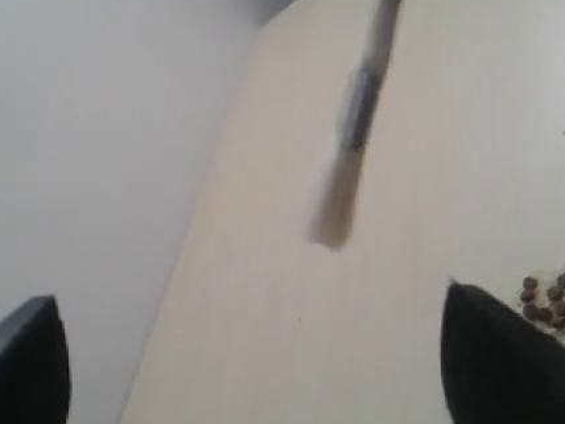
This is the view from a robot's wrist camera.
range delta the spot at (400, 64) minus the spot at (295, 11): -33.8 cm
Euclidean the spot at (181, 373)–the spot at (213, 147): 34.2 cm
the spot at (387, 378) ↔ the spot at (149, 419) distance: 28.2 cm
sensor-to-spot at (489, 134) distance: 47.7 cm
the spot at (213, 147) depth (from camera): 86.5 cm
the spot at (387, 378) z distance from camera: 42.7 cm
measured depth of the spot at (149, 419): 61.7 cm
